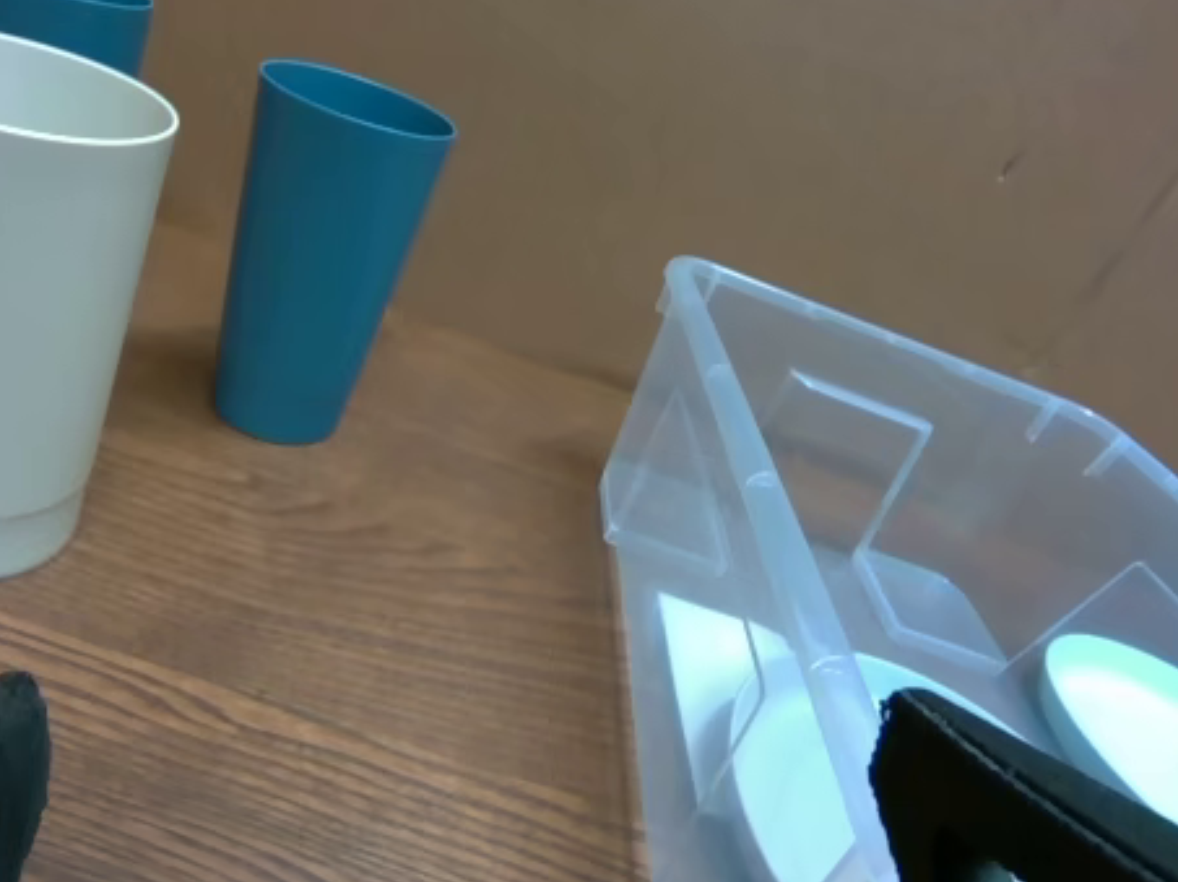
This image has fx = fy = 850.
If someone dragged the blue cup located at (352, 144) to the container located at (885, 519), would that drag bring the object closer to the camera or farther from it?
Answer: farther
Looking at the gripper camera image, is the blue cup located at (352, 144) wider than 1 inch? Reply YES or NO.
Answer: YES
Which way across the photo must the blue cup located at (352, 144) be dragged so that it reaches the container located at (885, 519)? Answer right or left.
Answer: right
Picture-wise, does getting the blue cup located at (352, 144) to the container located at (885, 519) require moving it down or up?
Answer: down
